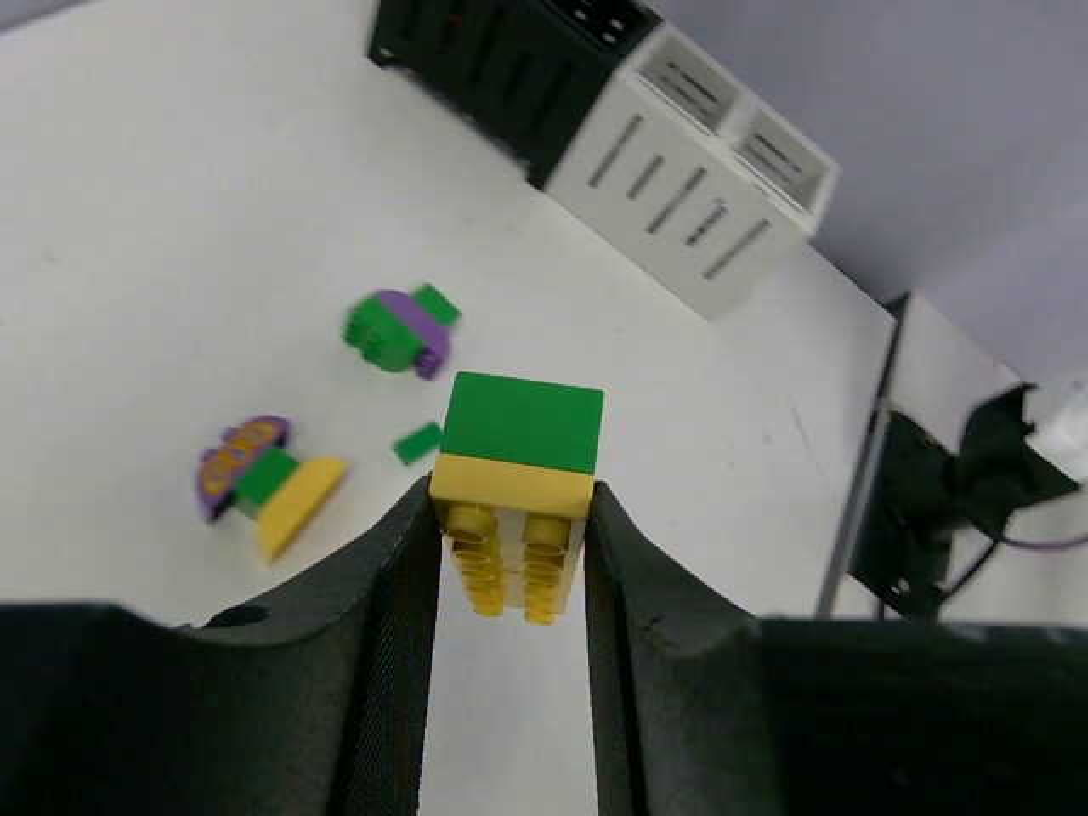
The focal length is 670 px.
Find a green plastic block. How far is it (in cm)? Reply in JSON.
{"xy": [500, 417], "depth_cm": 13.6}
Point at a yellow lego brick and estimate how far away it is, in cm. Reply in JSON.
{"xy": [466, 480], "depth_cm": 12.9}
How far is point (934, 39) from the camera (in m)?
0.577
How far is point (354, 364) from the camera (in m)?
0.437
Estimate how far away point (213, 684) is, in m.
0.047
